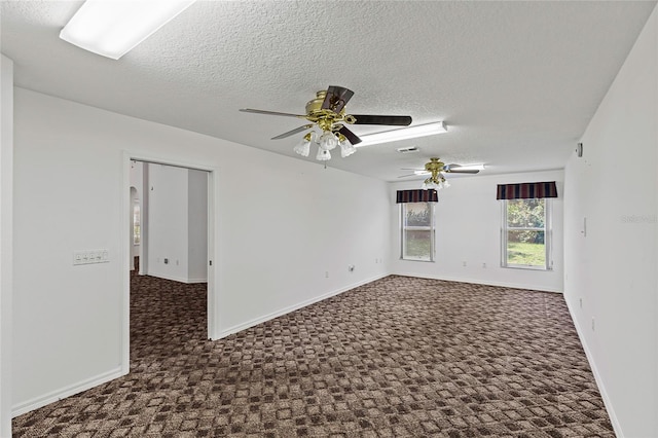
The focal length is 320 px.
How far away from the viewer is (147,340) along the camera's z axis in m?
3.67

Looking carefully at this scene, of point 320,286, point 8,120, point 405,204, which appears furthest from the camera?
point 405,204

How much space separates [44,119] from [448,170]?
15.9 feet

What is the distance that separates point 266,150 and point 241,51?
8.57 feet

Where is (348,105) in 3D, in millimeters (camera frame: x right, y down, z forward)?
(158, -945, 2633)

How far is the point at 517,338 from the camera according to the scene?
3760 millimetres

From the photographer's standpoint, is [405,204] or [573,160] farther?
[405,204]

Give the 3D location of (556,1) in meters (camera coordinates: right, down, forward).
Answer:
(0.98, -0.93, 1.36)

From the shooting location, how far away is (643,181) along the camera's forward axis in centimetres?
158

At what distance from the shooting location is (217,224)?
376 centimetres

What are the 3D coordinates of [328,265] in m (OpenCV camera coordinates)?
(-0.01, 0.85, 5.77)

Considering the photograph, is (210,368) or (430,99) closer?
(430,99)

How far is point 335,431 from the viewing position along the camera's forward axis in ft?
7.02

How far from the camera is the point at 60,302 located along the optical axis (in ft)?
8.29

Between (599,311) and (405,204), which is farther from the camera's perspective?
(405,204)

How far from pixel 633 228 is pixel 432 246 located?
19.5 ft

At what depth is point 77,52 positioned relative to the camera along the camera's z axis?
183cm

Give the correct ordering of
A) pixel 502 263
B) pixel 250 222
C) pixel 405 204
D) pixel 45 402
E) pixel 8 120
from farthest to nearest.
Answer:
pixel 405 204
pixel 502 263
pixel 250 222
pixel 45 402
pixel 8 120

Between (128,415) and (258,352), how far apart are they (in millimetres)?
1291

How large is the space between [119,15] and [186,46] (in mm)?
337

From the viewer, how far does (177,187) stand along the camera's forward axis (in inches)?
291

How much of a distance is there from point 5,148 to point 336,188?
4.61 meters

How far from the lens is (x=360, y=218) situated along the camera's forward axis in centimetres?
680
